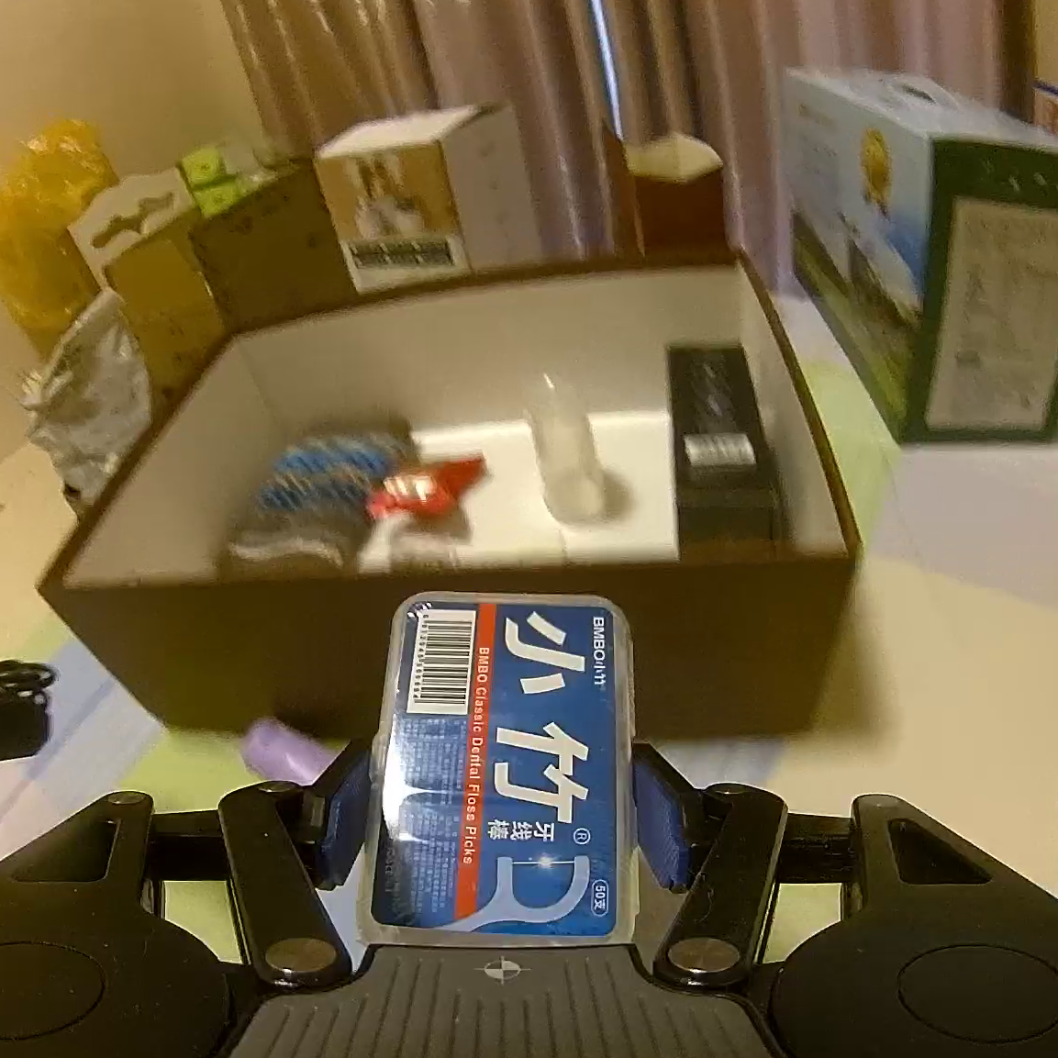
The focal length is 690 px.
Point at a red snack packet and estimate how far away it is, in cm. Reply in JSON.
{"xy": [428, 490], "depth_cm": 39.0}
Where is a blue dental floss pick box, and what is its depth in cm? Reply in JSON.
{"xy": [500, 796], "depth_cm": 11.9}
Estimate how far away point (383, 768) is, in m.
0.12
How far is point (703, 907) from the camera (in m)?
0.07
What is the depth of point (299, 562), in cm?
38.8
